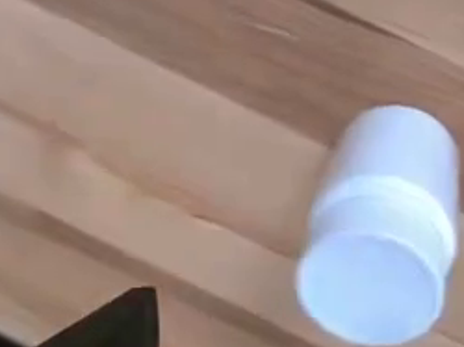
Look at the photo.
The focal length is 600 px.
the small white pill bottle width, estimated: 0.04 m.
